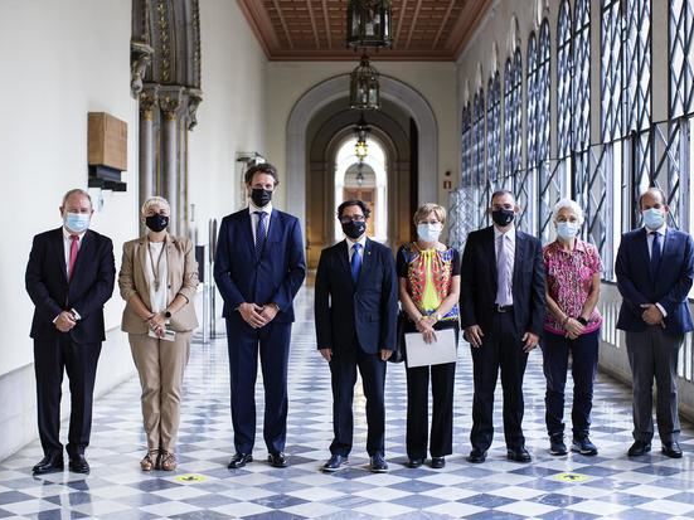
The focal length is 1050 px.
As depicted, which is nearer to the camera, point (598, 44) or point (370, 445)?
point (370, 445)

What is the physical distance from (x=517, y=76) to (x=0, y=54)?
41.6ft

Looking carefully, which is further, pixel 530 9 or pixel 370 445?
pixel 530 9

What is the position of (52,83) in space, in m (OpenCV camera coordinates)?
(-2.23, -1.33, 7.96)

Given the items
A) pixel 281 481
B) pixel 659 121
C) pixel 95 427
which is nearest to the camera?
pixel 281 481

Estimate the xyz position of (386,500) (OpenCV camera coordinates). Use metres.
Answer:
(0.21, 1.32, 5.78)

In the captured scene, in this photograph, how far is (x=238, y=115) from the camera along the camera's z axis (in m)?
20.1

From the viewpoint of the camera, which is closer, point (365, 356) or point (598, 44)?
point (365, 356)

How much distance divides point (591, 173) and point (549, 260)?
4975mm

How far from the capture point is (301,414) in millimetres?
8599

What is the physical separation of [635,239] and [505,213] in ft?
3.24

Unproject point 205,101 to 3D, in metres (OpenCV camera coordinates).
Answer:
(-2.13, -2.40, 15.89)

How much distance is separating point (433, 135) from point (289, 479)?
21085 mm

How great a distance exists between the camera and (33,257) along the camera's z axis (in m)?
6.43

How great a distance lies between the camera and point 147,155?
43.4 feet

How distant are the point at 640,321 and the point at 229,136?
42.2 feet

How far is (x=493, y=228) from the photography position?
6.76m

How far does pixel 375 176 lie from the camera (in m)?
61.9

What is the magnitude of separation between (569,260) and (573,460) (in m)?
1.30

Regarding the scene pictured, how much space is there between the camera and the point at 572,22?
13.5 metres

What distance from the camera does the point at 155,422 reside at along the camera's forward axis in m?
6.57

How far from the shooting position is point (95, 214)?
922 cm

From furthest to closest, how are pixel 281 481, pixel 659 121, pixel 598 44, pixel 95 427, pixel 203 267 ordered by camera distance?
pixel 203 267, pixel 598 44, pixel 659 121, pixel 95 427, pixel 281 481
